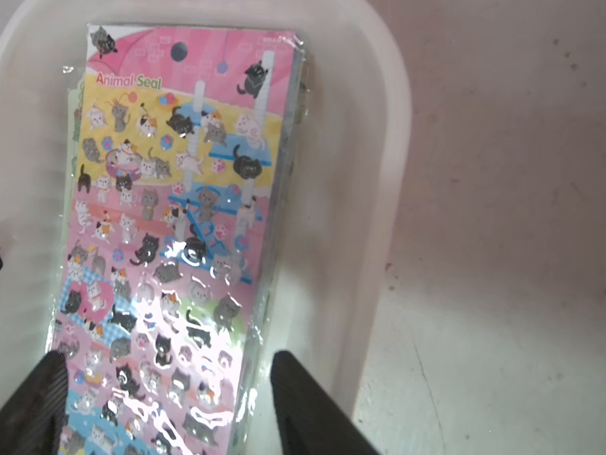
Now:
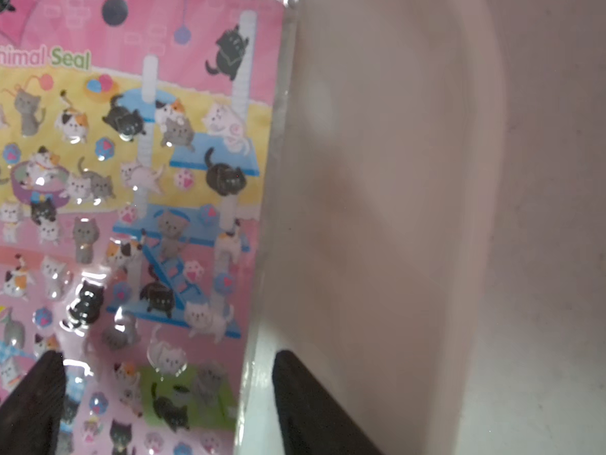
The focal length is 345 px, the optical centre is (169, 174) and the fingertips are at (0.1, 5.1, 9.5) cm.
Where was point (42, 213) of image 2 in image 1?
[123, 184]
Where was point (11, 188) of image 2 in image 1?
[105, 166]
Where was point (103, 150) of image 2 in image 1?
[165, 143]
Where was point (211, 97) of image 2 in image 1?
[240, 109]
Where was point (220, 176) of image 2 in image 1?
[242, 164]
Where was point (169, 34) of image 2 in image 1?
[213, 66]
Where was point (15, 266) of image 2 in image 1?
[103, 219]
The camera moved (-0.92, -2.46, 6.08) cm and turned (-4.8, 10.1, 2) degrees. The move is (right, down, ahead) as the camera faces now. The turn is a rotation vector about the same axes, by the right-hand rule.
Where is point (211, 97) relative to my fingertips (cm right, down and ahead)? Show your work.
Match in image 1: (240, 109)
Lens distortion: small
Corrected for the turn = (240, 109) rotated by (4.8, -10.1, -2) degrees = (176, 79)
Parallax in x = 176 - 211 = -35 px
Pixels from centre = 176 - 169 = 7 px
Depth = (focal length * move right - pixels from centre * move ahead) / parallax = (345 * (-0.92) - 7 * 6.08) / (-35) = (-317.4 - 42.56) / (-35) = -359.96 / (-35) = 10.3 cm
Right of the camera ≈ 1.3 cm
Down from the camera ≈ -2.1 cm
From the fingertips = (right, down, depth) - fingertips = (1.3, -2.1, 10.3) - (0.1, 5.1, 9.5) = (1.2, -7.2, 0.8) cm
Would closing now pinch that exact spot? no
